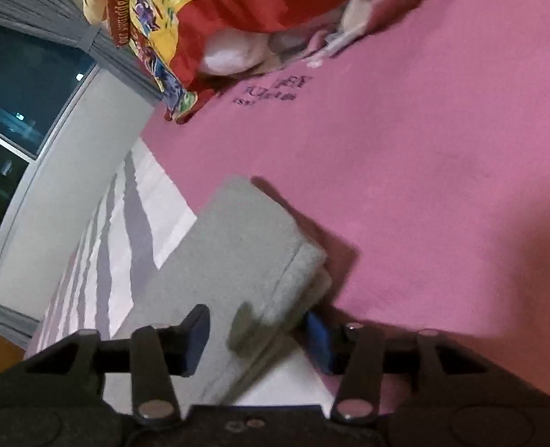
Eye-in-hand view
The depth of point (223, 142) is 0.351 metres.
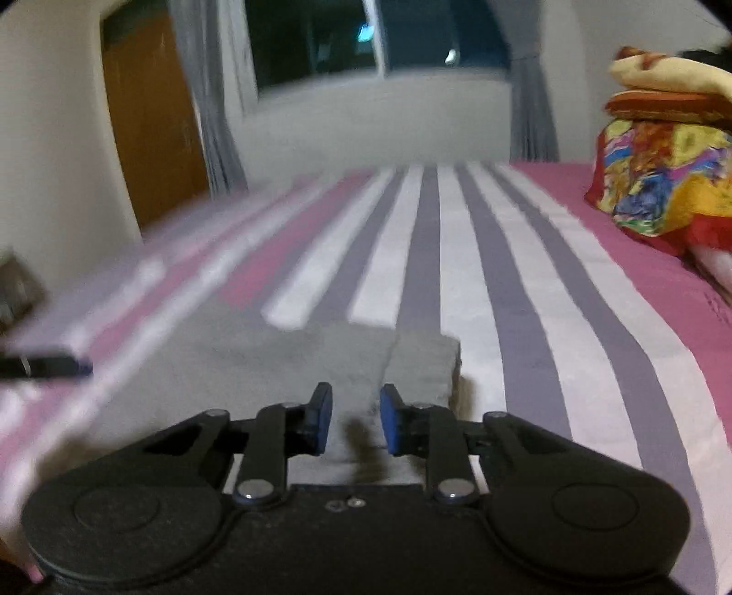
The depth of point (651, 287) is 0.336 metres.
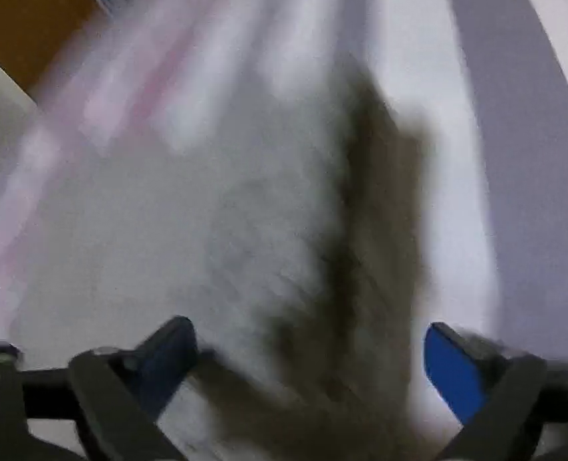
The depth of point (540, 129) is 0.152 metres.
